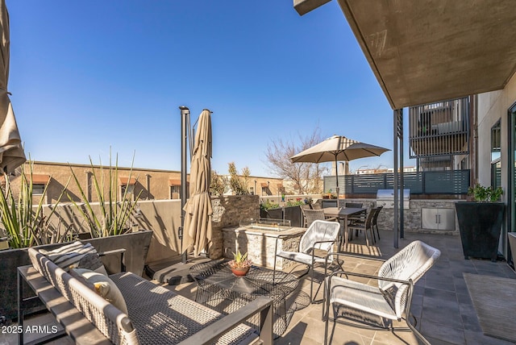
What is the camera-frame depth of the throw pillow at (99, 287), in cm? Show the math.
Edges: (69, 270), (128, 312)
Physical span parallel to the image plane ≈ 42.3 cm
Span in the image = √((128 - 69)² + (312 - 270)²) = 72 px
Focal length ≈ 240 px
Depth = focal length × physical span / span in the image = 240 × 42.3 / 72 = 141.0 cm
